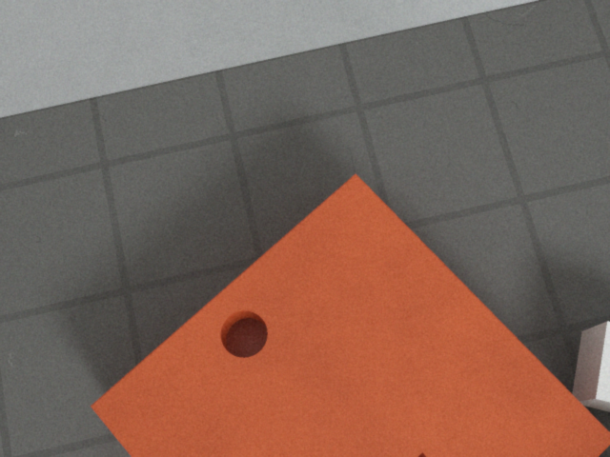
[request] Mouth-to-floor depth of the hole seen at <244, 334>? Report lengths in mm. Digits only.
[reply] 17
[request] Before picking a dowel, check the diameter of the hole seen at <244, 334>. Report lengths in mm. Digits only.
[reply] 16
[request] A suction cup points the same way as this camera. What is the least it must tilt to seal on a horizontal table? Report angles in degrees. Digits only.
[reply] 15
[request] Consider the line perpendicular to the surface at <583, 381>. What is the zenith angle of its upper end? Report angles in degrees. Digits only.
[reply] 90
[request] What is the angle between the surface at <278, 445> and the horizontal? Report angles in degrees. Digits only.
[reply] 0
